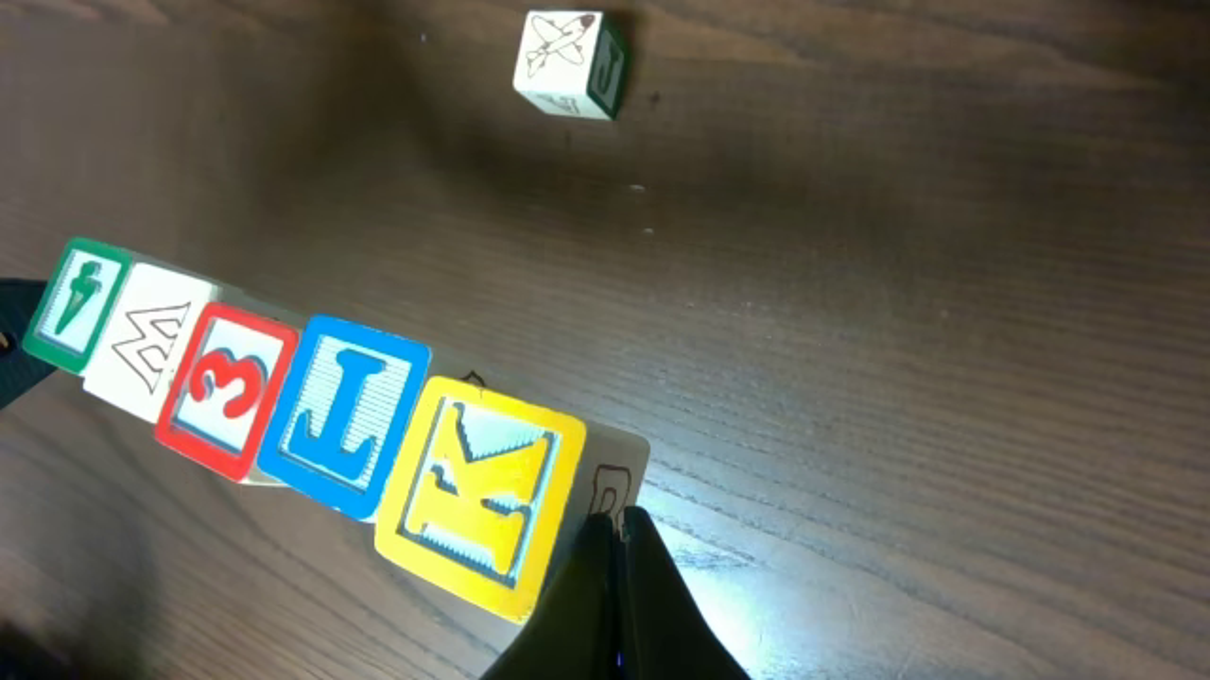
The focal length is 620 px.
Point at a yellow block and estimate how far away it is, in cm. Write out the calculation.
Location: (473, 507)
Opposite edges: (447, 588), (508, 398)
Span in the image = sqrt((508 - 447)^2 + (588 - 398)^2) = 200 px
Physical span ≈ 2.8 cm
Distance = focal length * physical span / span in the image = 620 * 2.8 / 200 = 8.7 cm
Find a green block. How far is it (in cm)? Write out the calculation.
Location: (86, 284)
Opposite edges: (51, 361), (103, 244)
Span in the image = sqrt((103 - 51)^2 + (361 - 244)^2) = 128 px
Physical span ≈ 3.0 cm
Distance = focal length * physical span / span in the image = 620 * 3.0 / 128 = 14.5 cm
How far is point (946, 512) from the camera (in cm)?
19.8
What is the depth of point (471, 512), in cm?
8.6
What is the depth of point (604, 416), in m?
0.238
